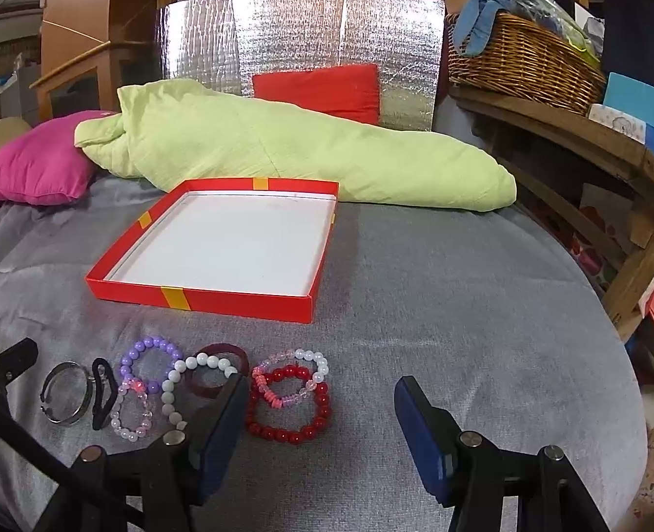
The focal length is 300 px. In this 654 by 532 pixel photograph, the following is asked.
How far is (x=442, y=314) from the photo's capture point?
276 mm

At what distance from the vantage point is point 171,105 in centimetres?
46.1

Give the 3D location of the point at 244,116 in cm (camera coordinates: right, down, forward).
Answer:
(-13.6, -25.7, 45.2)

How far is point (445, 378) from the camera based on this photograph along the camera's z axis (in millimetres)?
214

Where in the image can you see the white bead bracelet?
[182, 386]

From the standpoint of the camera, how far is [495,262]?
0.365 metres

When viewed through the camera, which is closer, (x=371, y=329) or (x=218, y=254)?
(x=371, y=329)

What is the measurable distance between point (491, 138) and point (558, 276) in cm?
81.9

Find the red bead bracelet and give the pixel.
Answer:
[290,413]

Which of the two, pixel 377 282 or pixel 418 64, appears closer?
pixel 377 282

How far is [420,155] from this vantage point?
0.454m

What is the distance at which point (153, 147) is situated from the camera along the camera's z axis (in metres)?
0.433

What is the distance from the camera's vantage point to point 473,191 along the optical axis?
1.479 ft

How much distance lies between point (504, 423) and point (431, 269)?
197 millimetres

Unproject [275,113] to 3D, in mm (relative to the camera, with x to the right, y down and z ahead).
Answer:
(-85, -266, 467)

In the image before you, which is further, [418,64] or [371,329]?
[418,64]

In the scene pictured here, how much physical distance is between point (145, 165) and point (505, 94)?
786 millimetres

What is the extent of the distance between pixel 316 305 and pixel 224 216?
21.8 cm

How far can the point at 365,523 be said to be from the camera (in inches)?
5.07
